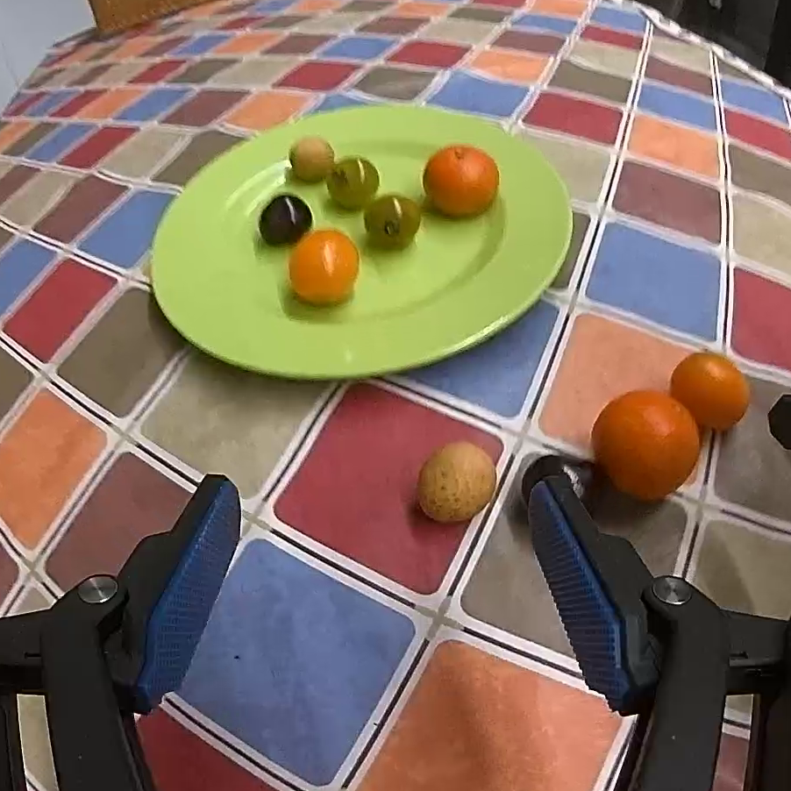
The tan fruit seen at <456, 481> won't move. To reach it, does the green plate seen at <478, 312> go up or down in the image? Answer in JSON.
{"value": "down"}
in the image, relative to the tan fruit seen at <456, 481>, is the smaller orange seen at <709, 389> left or right? Answer in JSON.
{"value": "right"}
Check this for me: is the tan fruit seen at <456, 481> narrower than 10 millimetres? Answer in JSON.
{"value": false}
The green plate seen at <478, 312> is fixed in place; which horizontal direction should the smaller orange seen at <709, 389> be shifted to reach it? Answer in JSON.
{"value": "left"}
